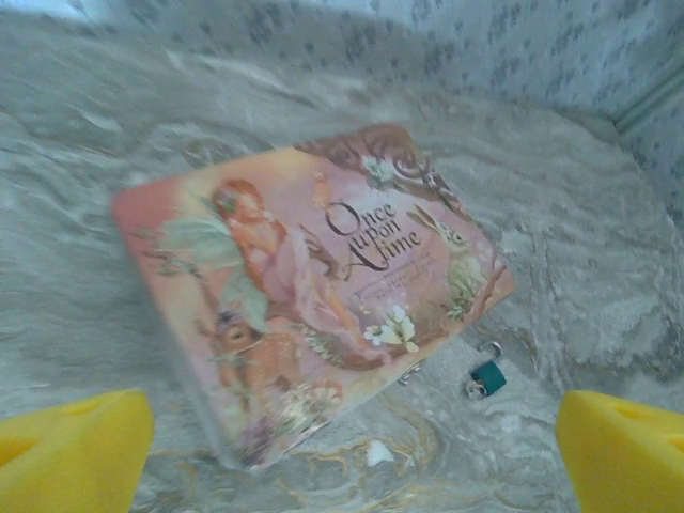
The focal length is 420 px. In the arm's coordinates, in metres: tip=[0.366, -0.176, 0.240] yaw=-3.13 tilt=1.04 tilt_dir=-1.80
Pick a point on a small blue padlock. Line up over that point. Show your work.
Small blue padlock: at (487, 379)
Spot straight below the gripper: (248, 465)
Offset right in the image ≈ 0.213 m
Offset up in the image ≈ 0.082 m
Image right, in the arm's axes = (cos(yaw), sin(yaw)) = (cos(-3.13), sin(-3.13)) = (-1.000, -0.012)
Image up, in the arm's axes = (-sin(yaw), cos(yaw)) = (0.012, -1.000)
Move = offset right × image right + offset up × image up = 0.213 × (-1.000, -0.012) + 0.082 × (0.012, -1.000) = (-0.212, -0.085) m
Target = tip + move = (0.366, -0.176) + (-0.212, -0.085) = (0.154, -0.261) m
Distance to move = √((-0.212)² + (-0.085)²) = 0.228 m
Already lined up (within 0.02 m)? 0.228 ≥ 0.02, so no
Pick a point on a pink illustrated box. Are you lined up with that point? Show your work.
Pink illustrated box: at (310, 267)
Spot straight below the gripper: (248, 465)
Offset right in the image ≈ 0.024 m
Offset up in the image ≈ 0.117 m
Image right, in the arm's axes = (cos(yaw), sin(yaw)) = (cos(-3.13), sin(-3.13)) = (-1.000, -0.012)
Image up, in the arm's axes = (-sin(yaw), cos(yaw)) = (0.012, -1.000)
Move = offset right × image right + offset up × image up = 0.024 × (-1.000, -0.012) + 0.117 × (0.012, -1.000) = (-0.023, -0.117) m
Target = tip + move = (0.366, -0.176) + (-0.023, -0.117) = (0.343, -0.293) m
Distance to move = √((-0.023)² + (-0.117)²) = 0.119 m
Lined up (within 0.02 m)? 0.119 ≥ 0.02, so no
